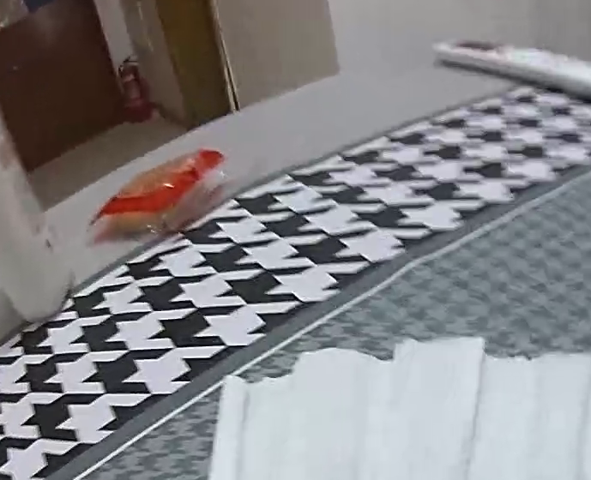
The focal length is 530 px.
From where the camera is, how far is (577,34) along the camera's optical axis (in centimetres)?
164.5

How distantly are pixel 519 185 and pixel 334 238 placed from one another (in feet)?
0.338

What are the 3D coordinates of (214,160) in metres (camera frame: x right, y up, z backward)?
(-0.051, 0.050, -0.325)

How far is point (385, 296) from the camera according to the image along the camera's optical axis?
21.2cm

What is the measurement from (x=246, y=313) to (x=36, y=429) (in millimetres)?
108

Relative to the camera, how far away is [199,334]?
0.730ft

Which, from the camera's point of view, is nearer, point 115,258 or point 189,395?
point 189,395

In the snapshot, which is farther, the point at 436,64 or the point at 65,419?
the point at 436,64

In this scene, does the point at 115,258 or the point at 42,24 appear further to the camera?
the point at 42,24

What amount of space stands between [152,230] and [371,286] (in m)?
0.147

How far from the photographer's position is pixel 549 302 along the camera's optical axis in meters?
0.186

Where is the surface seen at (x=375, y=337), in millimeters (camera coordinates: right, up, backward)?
(30, -36, -193)

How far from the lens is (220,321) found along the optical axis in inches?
8.90

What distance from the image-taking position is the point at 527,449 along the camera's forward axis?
132mm

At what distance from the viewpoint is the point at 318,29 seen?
1337 mm

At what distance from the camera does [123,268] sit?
0.952ft

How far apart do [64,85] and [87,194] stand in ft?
11.260

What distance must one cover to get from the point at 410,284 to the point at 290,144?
0.613 ft

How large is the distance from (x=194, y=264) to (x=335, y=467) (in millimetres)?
151

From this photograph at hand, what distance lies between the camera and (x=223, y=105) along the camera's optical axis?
280.1cm

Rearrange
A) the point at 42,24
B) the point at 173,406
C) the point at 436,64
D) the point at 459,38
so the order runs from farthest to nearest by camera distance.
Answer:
the point at 42,24 > the point at 459,38 > the point at 436,64 > the point at 173,406

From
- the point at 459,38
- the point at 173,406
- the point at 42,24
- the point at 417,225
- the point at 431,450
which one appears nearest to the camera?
the point at 431,450

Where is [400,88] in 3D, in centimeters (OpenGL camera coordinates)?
(8.2, 13.1, -43.3)
